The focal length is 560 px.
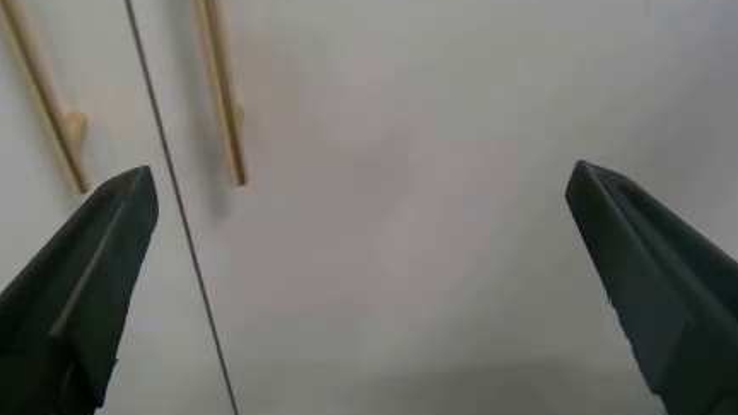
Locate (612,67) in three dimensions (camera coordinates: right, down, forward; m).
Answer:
(0.107, -0.062, 0.251)

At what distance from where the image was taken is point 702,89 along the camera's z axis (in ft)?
0.878

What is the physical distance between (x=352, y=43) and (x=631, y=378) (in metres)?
0.371

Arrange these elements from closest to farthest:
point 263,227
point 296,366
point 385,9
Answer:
point 385,9, point 263,227, point 296,366

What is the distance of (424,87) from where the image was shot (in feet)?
0.800

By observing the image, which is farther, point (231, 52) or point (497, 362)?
point (497, 362)

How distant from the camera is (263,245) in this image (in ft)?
0.960

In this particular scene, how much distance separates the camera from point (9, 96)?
0.217m

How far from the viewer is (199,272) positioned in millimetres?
300

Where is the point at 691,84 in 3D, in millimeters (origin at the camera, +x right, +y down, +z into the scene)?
(148, -57, 264)

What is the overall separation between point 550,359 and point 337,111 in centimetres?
27.0

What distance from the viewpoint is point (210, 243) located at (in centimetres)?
28.6

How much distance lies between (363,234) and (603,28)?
14.8 centimetres

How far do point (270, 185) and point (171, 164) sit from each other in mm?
48

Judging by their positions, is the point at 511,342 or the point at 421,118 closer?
the point at 421,118

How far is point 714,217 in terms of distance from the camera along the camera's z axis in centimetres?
33.0

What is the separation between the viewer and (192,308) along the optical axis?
0.318 metres

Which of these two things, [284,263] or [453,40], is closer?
[453,40]

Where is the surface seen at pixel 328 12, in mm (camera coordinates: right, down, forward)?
(-16, -77, 216)

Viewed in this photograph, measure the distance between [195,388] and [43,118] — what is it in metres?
0.231

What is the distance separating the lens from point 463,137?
265 mm

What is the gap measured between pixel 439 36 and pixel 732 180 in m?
0.194

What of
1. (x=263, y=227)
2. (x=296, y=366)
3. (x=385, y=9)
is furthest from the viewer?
(x=296, y=366)
